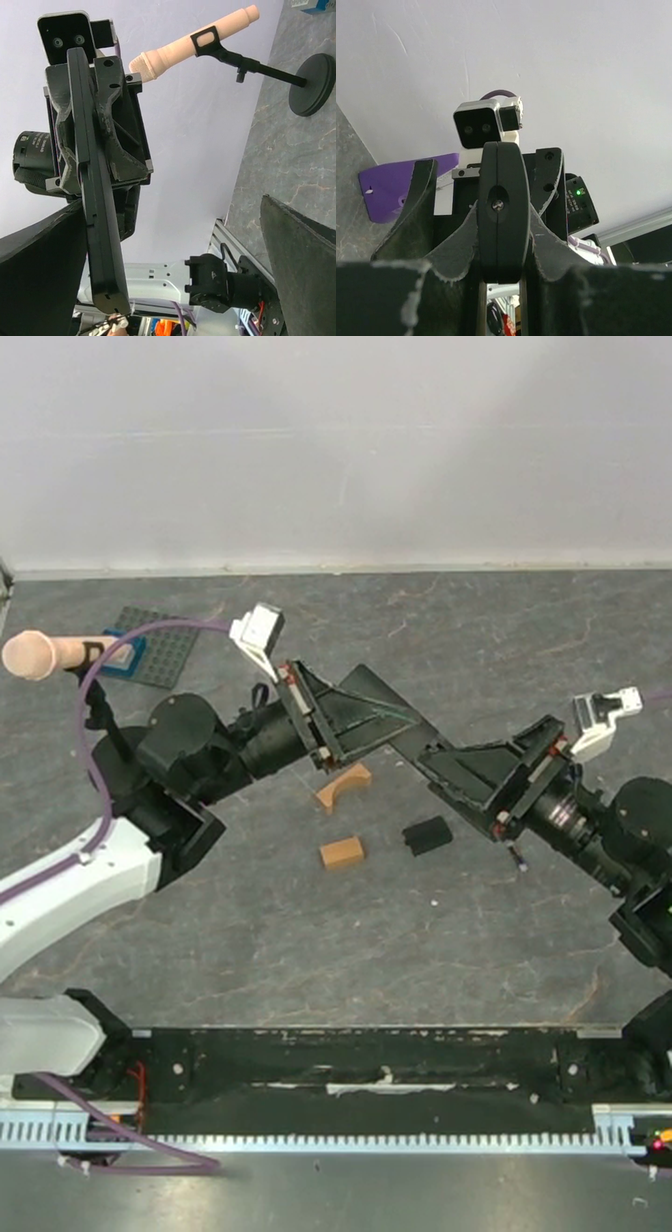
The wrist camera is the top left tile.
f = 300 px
- fingertip-to-remote control seen at (94, 190) lateral offset (cm; positive means right): -3.2
- depth reading for the remote control seen at (94, 190) (cm): 12.1
